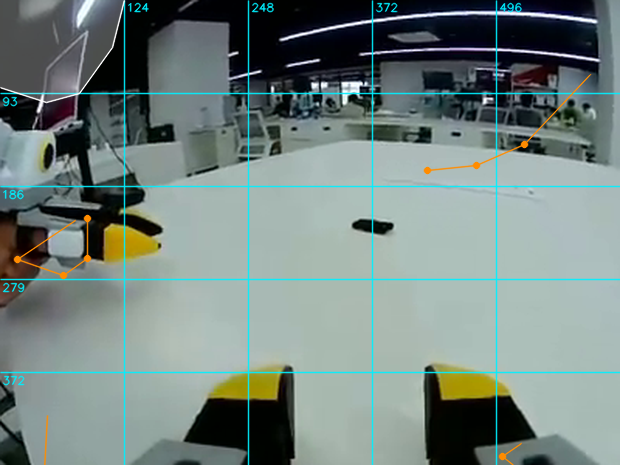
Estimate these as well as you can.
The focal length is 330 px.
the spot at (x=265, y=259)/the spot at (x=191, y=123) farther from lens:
spot at (x=191, y=123)
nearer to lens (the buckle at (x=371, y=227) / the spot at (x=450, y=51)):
buckle at (x=371, y=227)
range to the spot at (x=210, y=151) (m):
4.319
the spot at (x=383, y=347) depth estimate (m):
0.174
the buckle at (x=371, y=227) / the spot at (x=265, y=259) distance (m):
0.114
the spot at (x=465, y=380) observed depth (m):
0.086
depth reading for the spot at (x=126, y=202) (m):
0.529
